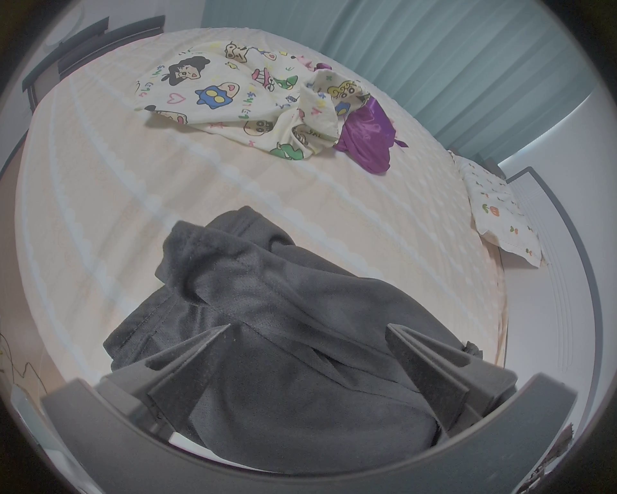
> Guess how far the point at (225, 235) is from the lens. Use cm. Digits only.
10.3
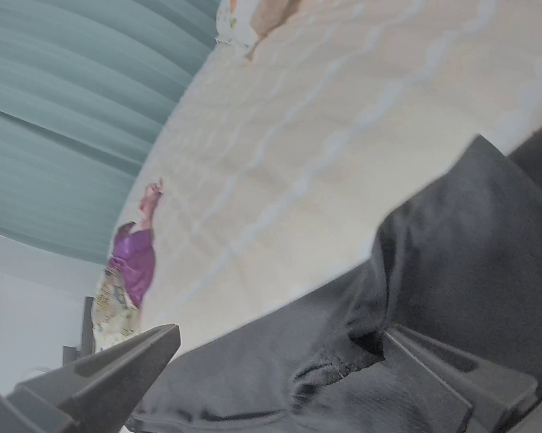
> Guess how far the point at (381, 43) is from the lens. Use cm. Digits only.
14.7
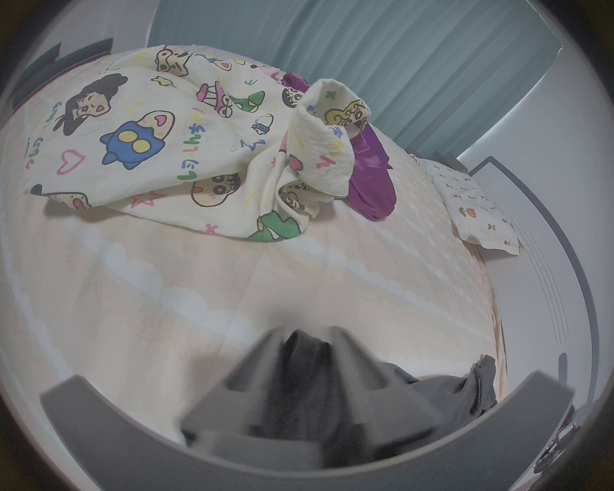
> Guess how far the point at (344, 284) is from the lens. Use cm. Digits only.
13.5
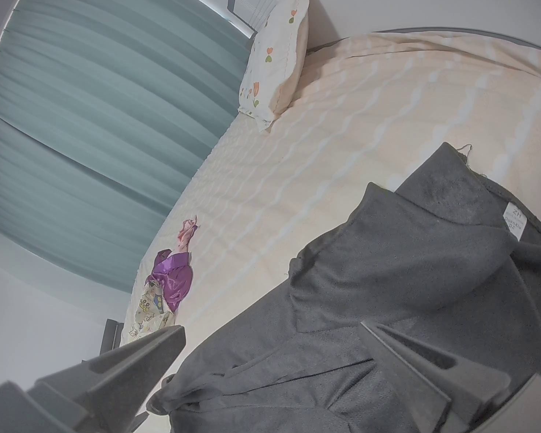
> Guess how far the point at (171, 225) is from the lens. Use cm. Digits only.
104.0
